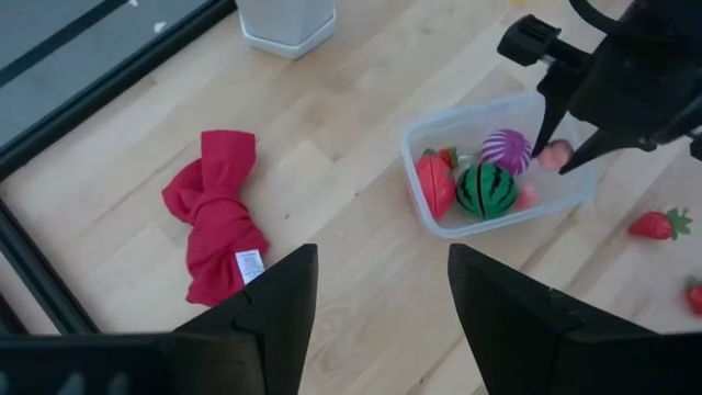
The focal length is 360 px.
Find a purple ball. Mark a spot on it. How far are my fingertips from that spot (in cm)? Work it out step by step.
Where the fingertips would meet: pixel (386, 263), depth: about 11.0 cm
Purple ball: pixel (506, 148), depth: about 38.6 cm
Ahead = object depth - fingertip depth = 38.6 - 11.0 = 27.6 cm
Right of the fingertips: about 15.6 cm
Down from the fingertips: about -7.6 cm
Total distance = sqrt(ahead^2 + right^2 + down^2) = sqrt(27.6^2 + 15.6^2 + (-7.6)^2) = 32.6 cm
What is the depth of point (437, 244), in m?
0.403
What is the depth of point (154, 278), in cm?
39.0
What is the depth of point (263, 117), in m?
0.438
